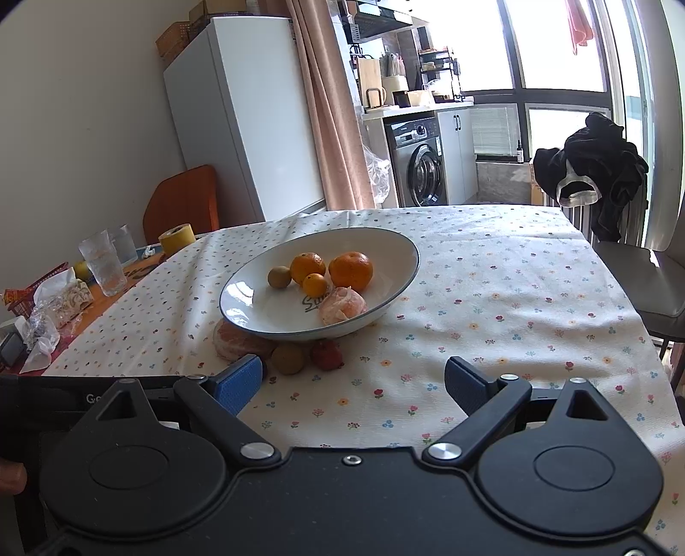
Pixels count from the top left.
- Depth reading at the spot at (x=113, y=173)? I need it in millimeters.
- 1066 mm.
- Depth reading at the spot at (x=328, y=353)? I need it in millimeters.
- 242 mm.
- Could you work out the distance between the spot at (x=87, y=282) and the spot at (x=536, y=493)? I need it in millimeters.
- 973 mm.
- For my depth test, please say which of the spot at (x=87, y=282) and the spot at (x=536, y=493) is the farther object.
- The spot at (x=87, y=282).
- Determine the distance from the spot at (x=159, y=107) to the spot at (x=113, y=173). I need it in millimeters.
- 384 mm.
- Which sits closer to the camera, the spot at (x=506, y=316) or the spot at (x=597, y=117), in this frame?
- The spot at (x=506, y=316).
